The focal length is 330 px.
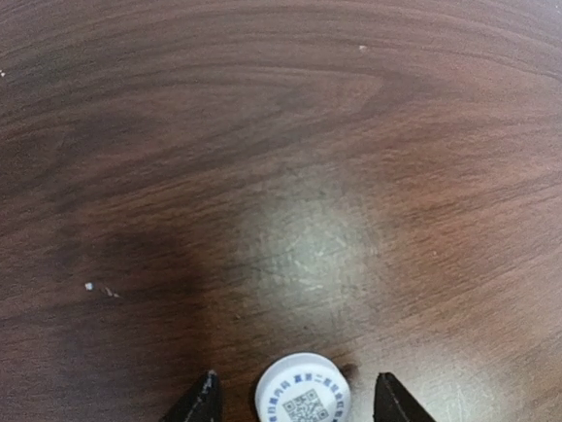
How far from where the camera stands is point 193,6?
0.123 meters

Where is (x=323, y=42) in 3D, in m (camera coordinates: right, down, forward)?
(0.018, -0.073, 0.127)

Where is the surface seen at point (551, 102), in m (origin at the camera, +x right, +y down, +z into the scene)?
(0.168, -0.070, 0.148)

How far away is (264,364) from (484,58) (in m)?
0.185

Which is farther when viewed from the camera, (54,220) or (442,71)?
(442,71)

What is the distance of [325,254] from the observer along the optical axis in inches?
4.30

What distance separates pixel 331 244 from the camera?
11.0cm

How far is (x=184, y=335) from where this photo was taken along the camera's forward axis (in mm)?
97

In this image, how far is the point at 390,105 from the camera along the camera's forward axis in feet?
0.411

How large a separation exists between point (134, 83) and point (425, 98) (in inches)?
4.80

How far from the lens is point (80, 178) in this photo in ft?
0.336

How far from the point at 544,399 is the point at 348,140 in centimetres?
16.3

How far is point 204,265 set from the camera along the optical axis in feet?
0.337

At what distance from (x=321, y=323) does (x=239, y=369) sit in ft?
0.103

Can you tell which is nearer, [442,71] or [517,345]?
[517,345]

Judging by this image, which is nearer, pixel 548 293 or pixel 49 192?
pixel 49 192

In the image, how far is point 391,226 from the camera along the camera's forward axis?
0.114 m
